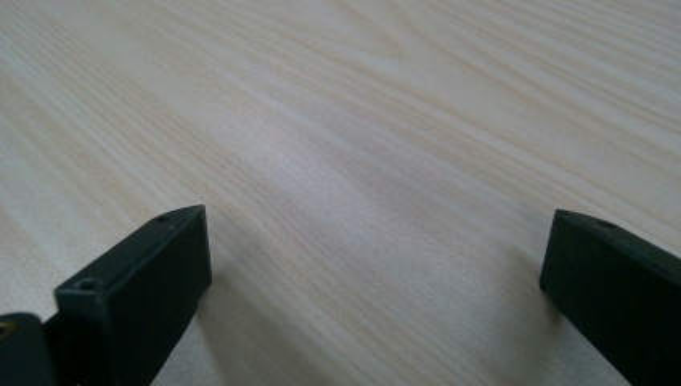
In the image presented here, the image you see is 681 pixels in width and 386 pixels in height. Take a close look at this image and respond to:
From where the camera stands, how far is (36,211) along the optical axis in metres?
0.107

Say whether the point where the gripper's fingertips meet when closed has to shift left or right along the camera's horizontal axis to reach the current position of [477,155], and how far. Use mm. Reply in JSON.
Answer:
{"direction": "right", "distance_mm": 37}

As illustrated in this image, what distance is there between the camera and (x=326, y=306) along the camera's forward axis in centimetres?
9.5

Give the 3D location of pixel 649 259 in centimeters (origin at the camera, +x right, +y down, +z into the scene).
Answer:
(5.4, 1.2, 6.0)

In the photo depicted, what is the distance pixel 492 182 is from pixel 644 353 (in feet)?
0.198

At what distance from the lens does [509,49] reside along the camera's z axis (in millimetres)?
141

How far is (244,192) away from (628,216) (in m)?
0.120

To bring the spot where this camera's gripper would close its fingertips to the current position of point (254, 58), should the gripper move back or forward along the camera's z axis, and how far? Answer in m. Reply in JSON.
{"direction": "forward", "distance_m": 0.025}

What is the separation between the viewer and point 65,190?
111 mm

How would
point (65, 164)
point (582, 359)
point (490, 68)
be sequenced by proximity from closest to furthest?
point (582, 359)
point (65, 164)
point (490, 68)

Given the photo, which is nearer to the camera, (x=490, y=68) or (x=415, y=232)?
(x=415, y=232)

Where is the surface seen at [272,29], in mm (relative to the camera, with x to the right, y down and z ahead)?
(-28, -68, 145)

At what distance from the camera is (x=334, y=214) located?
10.7cm

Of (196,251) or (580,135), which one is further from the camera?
(580,135)

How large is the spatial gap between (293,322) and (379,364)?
0.97 inches

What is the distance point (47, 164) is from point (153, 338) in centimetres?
9.0

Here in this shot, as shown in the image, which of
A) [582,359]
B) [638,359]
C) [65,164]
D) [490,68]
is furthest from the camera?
[490,68]

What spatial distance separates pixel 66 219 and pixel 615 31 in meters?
0.217

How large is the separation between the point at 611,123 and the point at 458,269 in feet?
0.269

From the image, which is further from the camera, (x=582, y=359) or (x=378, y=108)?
(x=378, y=108)

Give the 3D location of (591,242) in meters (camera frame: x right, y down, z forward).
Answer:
(0.051, 0.010, 0.070)

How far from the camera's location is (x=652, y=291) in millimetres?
59

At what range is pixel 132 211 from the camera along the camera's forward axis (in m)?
0.107

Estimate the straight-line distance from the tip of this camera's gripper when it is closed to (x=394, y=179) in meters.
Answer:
0.014

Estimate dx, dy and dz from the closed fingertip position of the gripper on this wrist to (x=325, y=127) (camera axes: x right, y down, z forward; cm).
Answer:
(-1.4, -2.9, 1.0)

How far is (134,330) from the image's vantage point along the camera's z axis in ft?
0.186

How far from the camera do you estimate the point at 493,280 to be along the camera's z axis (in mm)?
98
